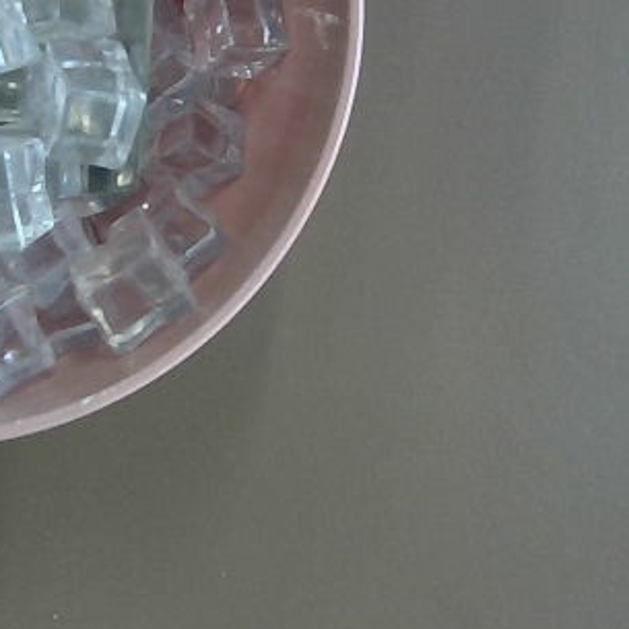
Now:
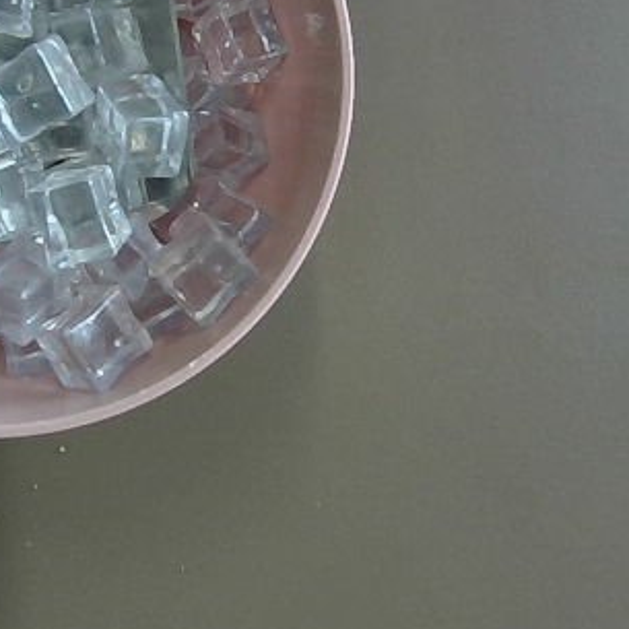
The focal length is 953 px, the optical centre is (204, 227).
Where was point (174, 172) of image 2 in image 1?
[119, 164]
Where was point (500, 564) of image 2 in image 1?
out of view
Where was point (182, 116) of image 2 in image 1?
[138, 98]
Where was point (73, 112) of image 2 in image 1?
[5, 67]
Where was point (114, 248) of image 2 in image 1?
[23, 241]
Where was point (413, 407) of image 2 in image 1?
[356, 484]
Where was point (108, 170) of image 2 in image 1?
[39, 145]
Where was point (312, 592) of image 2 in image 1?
out of view
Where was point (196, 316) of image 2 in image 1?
[113, 340]
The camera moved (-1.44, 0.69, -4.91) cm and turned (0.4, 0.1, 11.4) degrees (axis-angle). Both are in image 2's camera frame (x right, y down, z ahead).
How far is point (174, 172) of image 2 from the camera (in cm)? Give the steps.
In image 1: (119, 164)
Lens distortion: small
Without the rotation = (119, 164) rotated by (-0.4, -0.1, -11.4) degrees = (107, 189)
Parallax in x = 107 - 174 = -67 px
Pixels from centre = 107 - 204 = -97 px
Depth = (focal length * move right - pixels from centre * move ahead) / parallax = (953 * (-1.44) - (-97) * (-4.91)) / (-67) = (-1372.32 - 476.27) / (-67) = -1848.59 / (-67) = 27.6 cm
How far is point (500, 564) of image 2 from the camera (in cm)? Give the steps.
In image 1: out of view, so can't triangulate
Depth: about 36.0 cm
